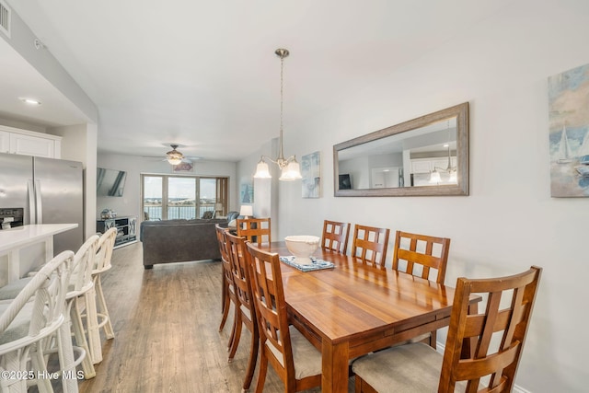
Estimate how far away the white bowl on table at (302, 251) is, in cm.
205.9
